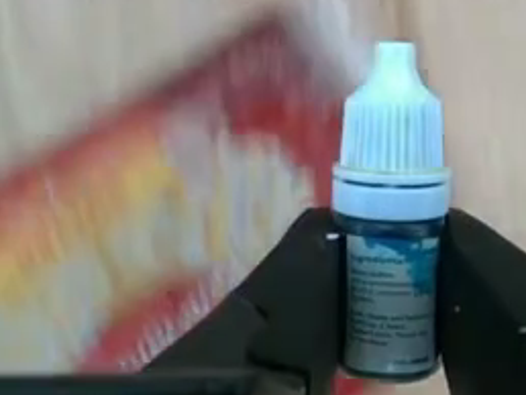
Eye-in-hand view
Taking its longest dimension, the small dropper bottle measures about 5 cm.
